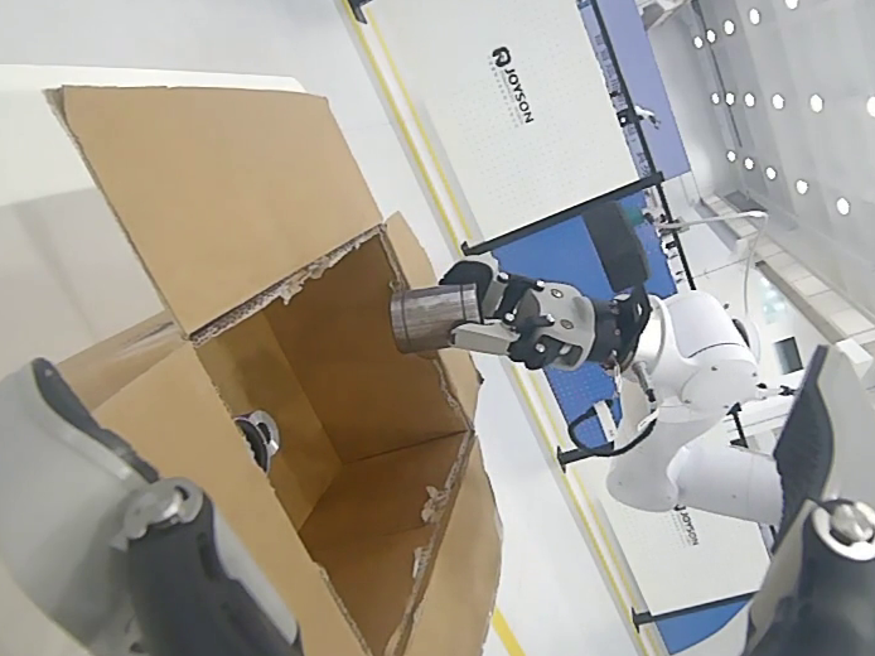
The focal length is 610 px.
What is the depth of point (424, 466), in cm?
58.3
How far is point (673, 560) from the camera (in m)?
3.754
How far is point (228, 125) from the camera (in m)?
0.357
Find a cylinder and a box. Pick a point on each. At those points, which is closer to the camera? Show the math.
Cylinder: pixel (426, 318), depth ≈ 49.0 cm
Box: pixel (247, 211), depth ≈ 35.3 cm
Depths: 35.3 < 49.0
Closer to the camera: box
